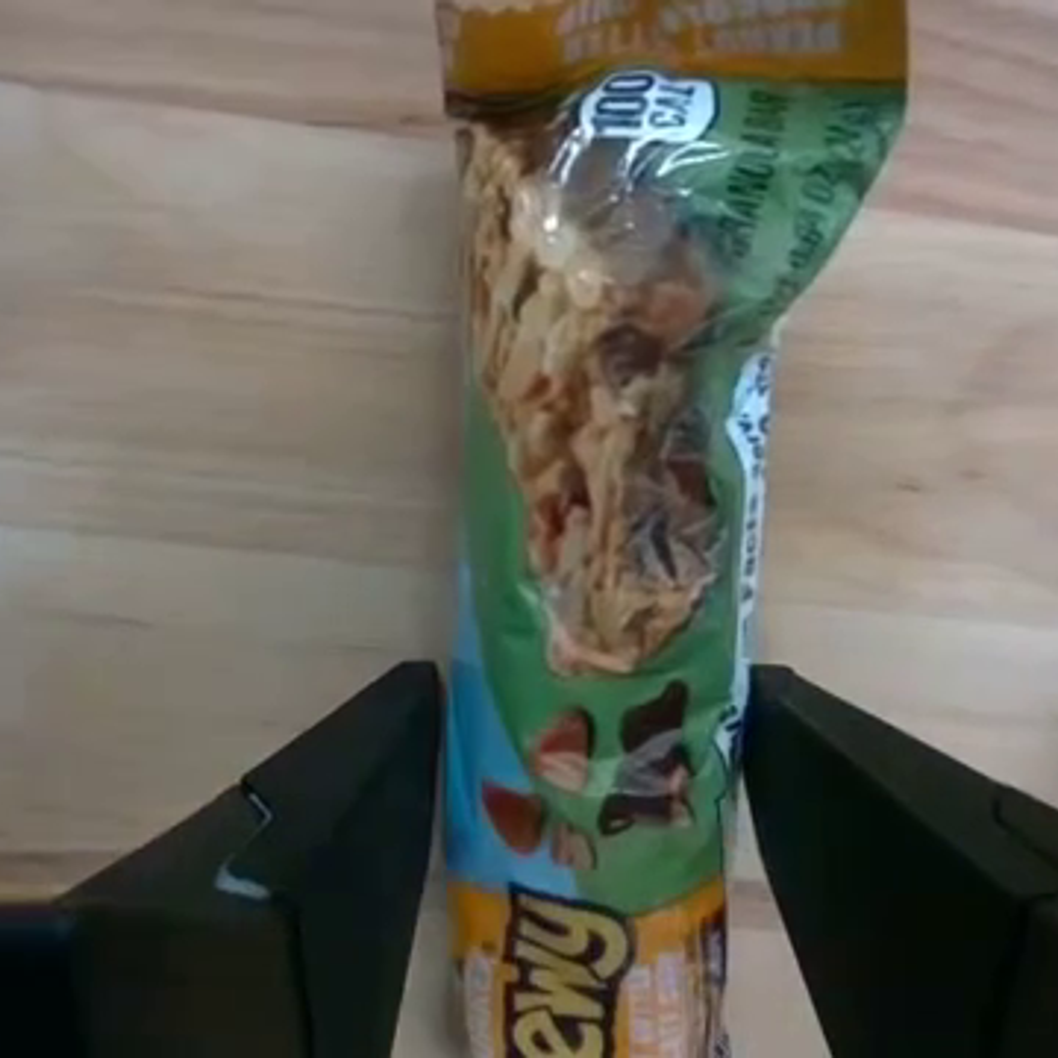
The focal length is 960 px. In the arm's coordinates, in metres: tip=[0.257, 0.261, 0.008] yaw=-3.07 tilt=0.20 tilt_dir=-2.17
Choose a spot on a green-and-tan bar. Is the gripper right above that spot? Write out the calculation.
Green-and-tan bar: at (630, 530)
Where the gripper would land: (590, 704)
Offset right in the picture ≈ -0.002 m
Offset up in the picture ≈ 0.024 m
Picture right, in the arm's axes = (cos(yaw), sin(yaw)) = (cos(-3.07), sin(-3.07)) = (-0.997, -0.072)
Picture up, in the arm's axes = (-sin(yaw), cos(yaw)) = (0.072, -0.997)
Move = offset right × picture right + offset up × picture up = -0.002 × (-0.997, -0.072) + 0.024 × (0.072, -0.997) = (0.004, -0.024) m
Target = tip + move = (0.257, 0.261) + (0.004, -0.024) = (0.261, 0.237) m
Distance to move = √(0.004² + (-0.024)²) = 0.024 m
Lined up (within 0.02 m)? 0.024 ≥ 0.02, so no
